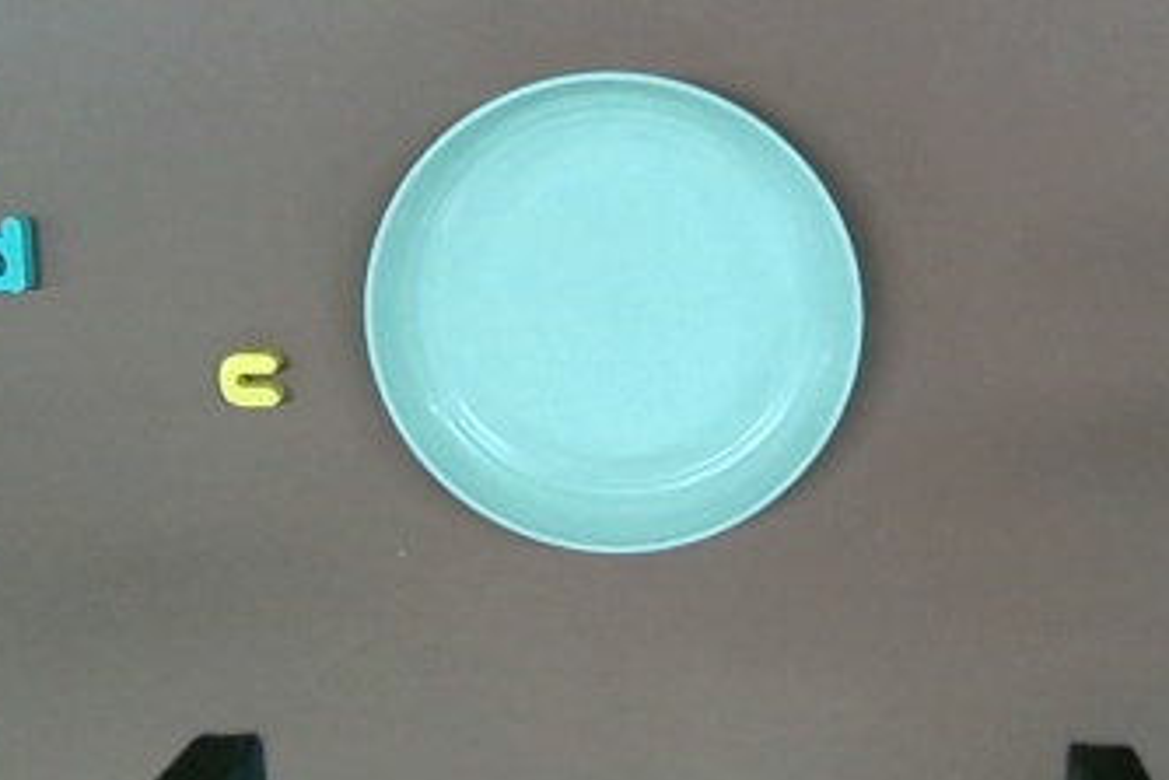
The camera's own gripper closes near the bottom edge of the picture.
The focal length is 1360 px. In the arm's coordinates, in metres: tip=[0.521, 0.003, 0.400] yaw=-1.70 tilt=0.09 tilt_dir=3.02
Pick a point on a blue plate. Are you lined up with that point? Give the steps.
Blue plate: pixel (614, 278)
Going straight down, the gripper lands at: (730, 229)
Offset right in the image ≈ -0.048 m
Offset up in the image ≈ -0.019 m
Image right, in the arm's axes = (cos(yaw), sin(yaw)) = (cos(-1.70), sin(-1.70)) = (-0.129, -0.992)
Image up, in the arm's axes = (-sin(yaw), cos(yaw)) = (0.992, -0.129)
Move = offset right · image right + offset up · image up = -0.048 · (-0.129, -0.992) + (-0.019) · (0.992, -0.129) = (-0.013, 0.050) m
Goal = tip + move = (0.521, 0.003) + (-0.013, 0.050) = (0.508, 0.053) m
Length of the move = √((-0.013)² + 0.050²) = 0.052 m
Lined up (within 0.02 m)? 0.052 ≥ 0.02, so no
